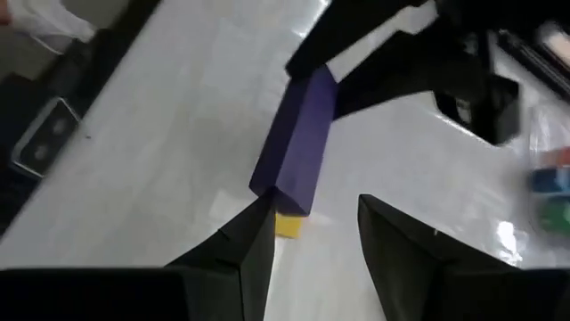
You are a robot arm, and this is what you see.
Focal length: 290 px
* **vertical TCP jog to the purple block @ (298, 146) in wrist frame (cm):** 2 up
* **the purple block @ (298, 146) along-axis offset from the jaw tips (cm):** 2
